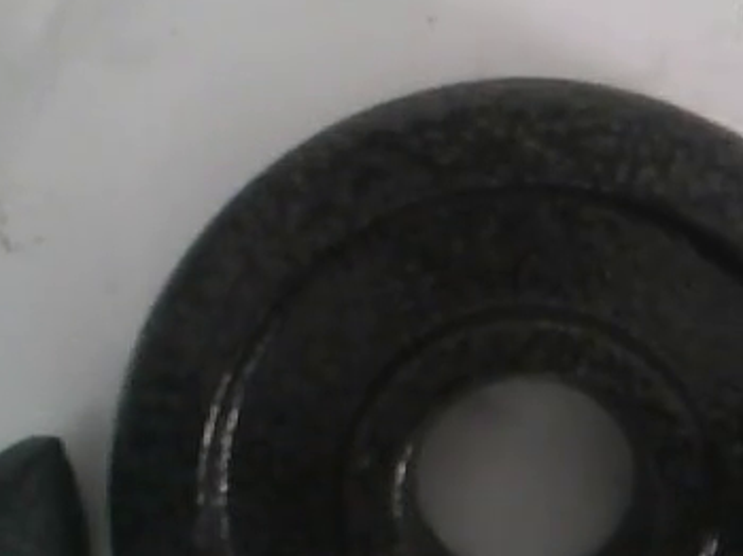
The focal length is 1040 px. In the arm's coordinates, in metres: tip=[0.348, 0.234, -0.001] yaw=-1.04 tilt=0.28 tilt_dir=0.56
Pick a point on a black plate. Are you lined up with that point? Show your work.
Black plate: at (531, 236)
Going straight down, the gripper lands at: (501, 486)
Error right in the picture ≈ 0.003 m
Error up in the picture ≈ 0.031 m
Picture right, in the arm's axes = (cos(yaw), sin(yaw)) = (cos(-1.04), sin(-1.04)) = (0.506, -0.862)
Picture up, in the arm's axes = (-sin(yaw), cos(yaw)) = (0.862, 0.506)
Move = error right × picture right + error up × picture up = 0.003 × (0.506, -0.862) + 0.031 × (0.862, 0.506) = (0.028, 0.013) m
Target = tip + move = (0.348, 0.234) + (0.028, 0.013) = (0.376, 0.247) m
Length of the move = √(0.028² + 0.013²) = 0.031 m
Lined up (within 0.02 m)? 0.031 ≥ 0.02, so no
